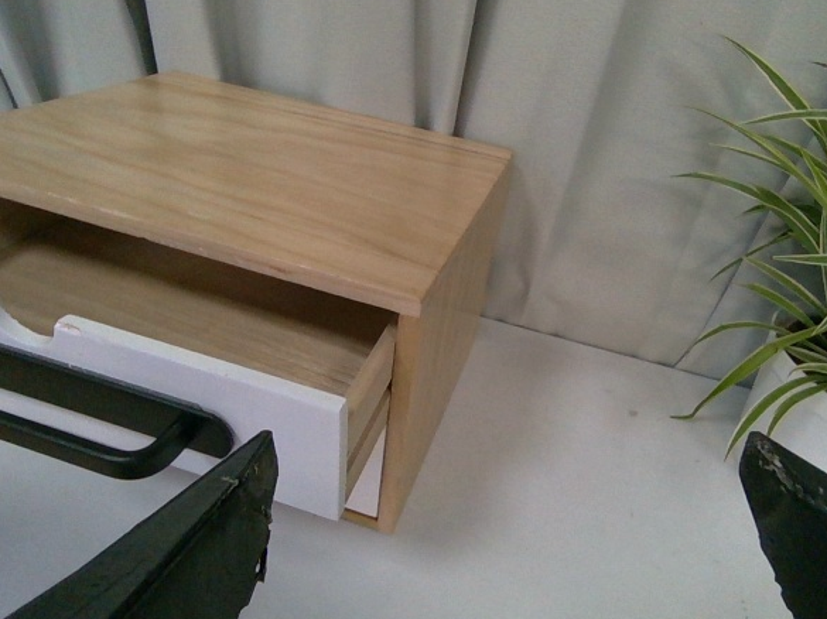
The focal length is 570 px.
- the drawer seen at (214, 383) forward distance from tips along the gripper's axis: 12 centimetres
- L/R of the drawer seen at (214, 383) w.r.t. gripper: left
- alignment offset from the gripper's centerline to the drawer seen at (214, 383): left 11 centimetres, down 8 centimetres
